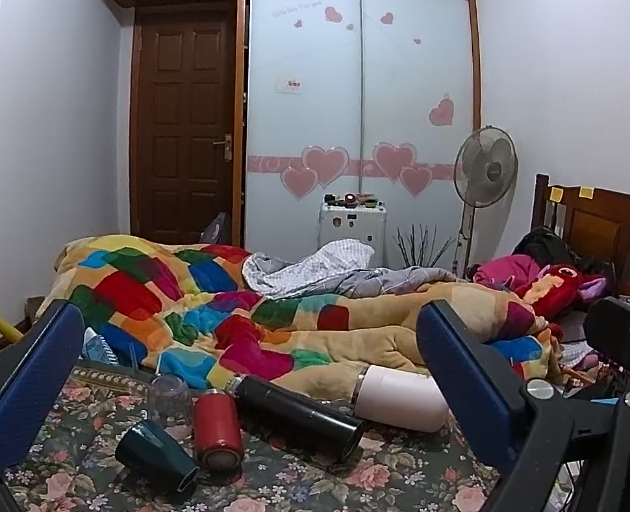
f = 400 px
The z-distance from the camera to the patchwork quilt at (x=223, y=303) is one hundred twelve centimetres.
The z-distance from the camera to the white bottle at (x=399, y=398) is fifty-four centimetres.
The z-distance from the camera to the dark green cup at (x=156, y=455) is forty-one centimetres.
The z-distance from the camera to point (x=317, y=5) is two hundred twelve centimetres.
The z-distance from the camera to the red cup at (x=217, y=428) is forty-seven centimetres.
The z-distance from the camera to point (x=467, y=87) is two hundred thirty-four centimetres.
